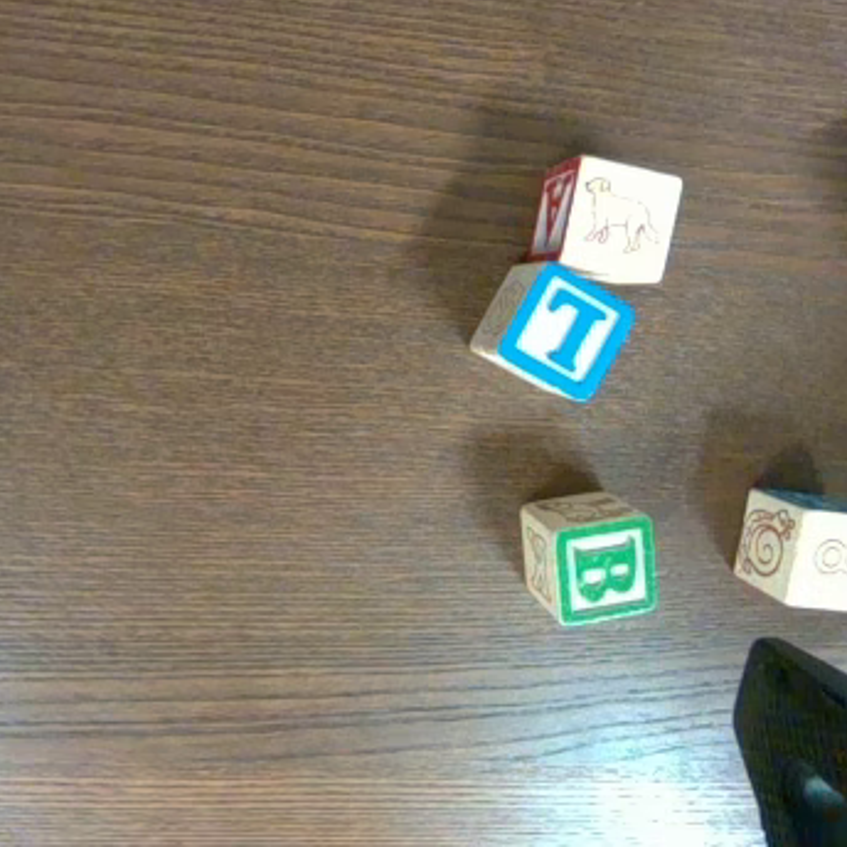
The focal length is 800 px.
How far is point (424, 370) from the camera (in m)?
0.251
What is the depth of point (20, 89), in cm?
22.8
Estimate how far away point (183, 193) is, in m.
0.237
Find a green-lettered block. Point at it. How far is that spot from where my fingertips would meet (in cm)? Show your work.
Where the fingertips would meet: pixel (345, 688), depth ~ 9.5 cm
Green-lettered block: pixel (587, 530), depth ~ 23.2 cm
Ahead = object depth - fingertip depth = 23.2 - 9.5 = 13.7 cm
Right of the fingertips ~ 6.9 cm
Down from the fingertips ~ 0.3 cm
Total distance = sqrt(ahead**2 + right**2 + down**2) = sqrt(13.7**2 + 6.9**2 + 0.3**2) = 15.3 cm
